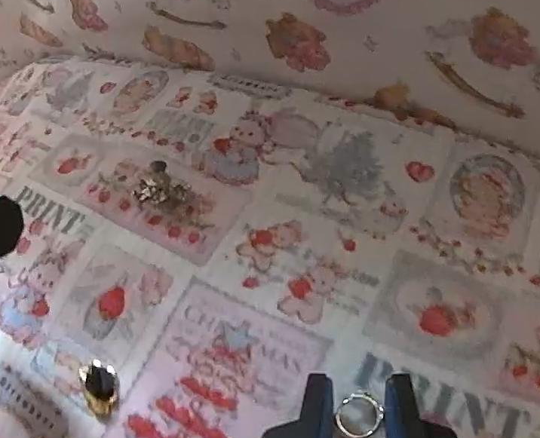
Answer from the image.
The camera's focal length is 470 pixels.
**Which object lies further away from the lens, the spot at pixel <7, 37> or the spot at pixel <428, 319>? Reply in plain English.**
I'd go with the spot at pixel <7, 37>.

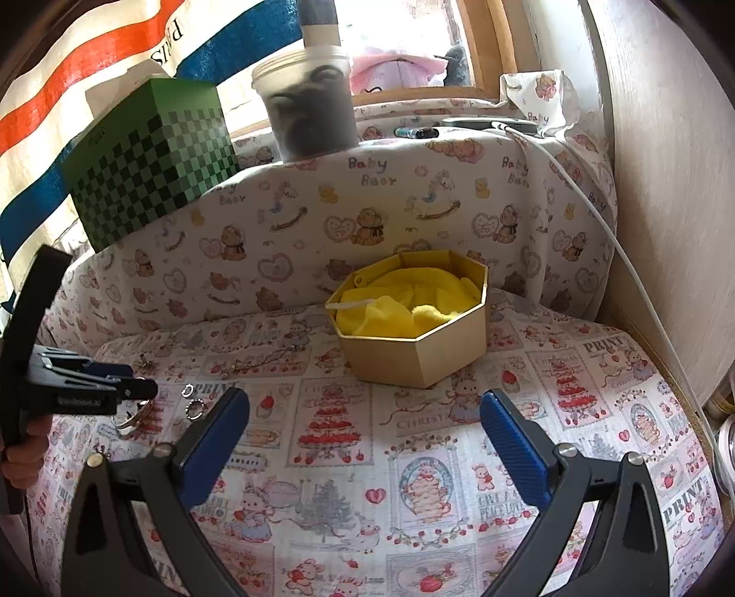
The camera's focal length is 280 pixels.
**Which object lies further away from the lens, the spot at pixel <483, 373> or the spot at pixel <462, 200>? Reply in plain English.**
I'd go with the spot at pixel <462, 200>.

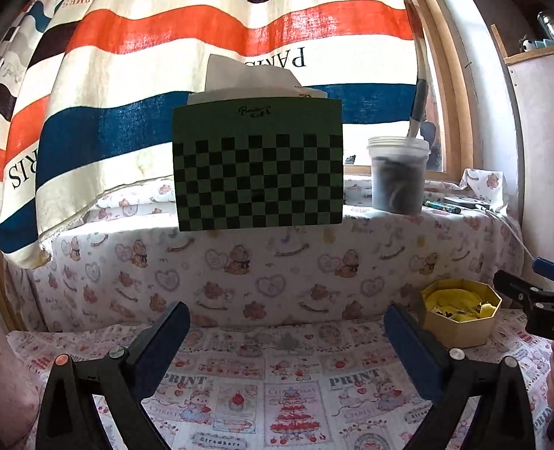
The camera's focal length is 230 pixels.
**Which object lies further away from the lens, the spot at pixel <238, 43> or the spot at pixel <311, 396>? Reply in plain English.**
I'd go with the spot at pixel <238, 43>.

